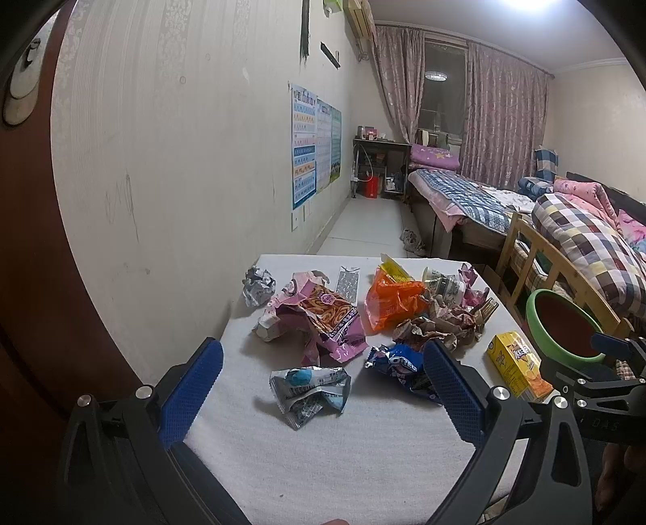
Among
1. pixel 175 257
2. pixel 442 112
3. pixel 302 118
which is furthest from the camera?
pixel 442 112

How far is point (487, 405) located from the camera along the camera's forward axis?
6.1 cm

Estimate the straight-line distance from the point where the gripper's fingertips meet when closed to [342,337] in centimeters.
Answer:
19.4

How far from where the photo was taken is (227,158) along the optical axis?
56.9 centimetres

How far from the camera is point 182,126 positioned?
0.384m

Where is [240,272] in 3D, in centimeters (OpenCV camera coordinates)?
(-26.0, 0.1, 74.2)

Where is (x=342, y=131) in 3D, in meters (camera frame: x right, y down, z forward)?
(0.163, -1.255, 1.950)

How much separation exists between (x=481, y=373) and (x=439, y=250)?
3.301 feet

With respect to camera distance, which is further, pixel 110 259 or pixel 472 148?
pixel 472 148

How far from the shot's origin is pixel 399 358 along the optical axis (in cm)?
27.0

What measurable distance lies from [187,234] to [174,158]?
0.170m

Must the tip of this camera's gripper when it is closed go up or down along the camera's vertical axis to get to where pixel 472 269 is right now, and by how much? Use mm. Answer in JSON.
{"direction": "up", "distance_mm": 40}

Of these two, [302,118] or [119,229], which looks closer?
[119,229]

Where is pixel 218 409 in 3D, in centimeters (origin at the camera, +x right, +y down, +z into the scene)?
(-12.9, 16.6, 24.8)

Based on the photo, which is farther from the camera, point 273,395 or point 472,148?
point 472,148

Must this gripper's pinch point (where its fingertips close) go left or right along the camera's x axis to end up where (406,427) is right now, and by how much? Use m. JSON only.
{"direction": "right", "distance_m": 0.096}

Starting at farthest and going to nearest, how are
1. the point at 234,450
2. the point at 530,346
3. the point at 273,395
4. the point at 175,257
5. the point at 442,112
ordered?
the point at 442,112, the point at 175,257, the point at 530,346, the point at 273,395, the point at 234,450

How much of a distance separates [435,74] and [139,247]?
3.571 metres

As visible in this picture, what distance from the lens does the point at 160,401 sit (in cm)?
6.2

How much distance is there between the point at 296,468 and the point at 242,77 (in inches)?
33.12

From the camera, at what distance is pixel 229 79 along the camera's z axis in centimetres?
46.8

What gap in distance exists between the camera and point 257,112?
644 millimetres

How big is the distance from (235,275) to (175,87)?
54.3cm

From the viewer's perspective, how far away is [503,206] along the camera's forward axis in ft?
3.881

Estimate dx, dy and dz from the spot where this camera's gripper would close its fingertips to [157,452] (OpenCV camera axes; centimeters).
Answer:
(-4.3, 1.2, -9.0)

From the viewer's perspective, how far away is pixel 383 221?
7.125ft

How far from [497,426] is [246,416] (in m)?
0.274
